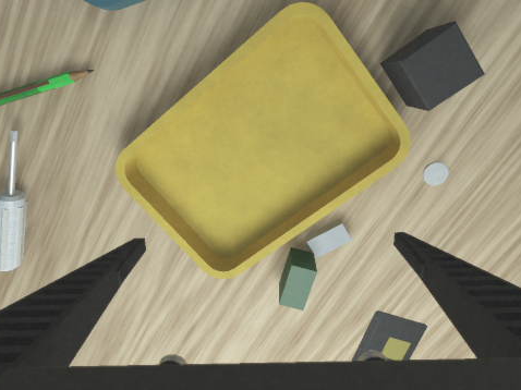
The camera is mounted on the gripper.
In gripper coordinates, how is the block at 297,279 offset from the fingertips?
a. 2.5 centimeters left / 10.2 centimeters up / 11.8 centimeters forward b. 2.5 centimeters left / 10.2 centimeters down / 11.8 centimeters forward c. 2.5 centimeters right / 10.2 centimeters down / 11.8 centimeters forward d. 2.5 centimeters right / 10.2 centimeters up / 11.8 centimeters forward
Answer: c
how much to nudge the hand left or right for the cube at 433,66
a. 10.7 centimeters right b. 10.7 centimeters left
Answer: a
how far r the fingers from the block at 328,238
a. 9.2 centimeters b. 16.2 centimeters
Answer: b
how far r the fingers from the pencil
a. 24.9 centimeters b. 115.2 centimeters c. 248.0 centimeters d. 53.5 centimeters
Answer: a
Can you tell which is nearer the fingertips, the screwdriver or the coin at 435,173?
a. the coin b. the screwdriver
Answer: a
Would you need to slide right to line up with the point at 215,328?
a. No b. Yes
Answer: a
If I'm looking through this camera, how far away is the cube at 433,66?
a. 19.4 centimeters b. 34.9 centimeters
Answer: a
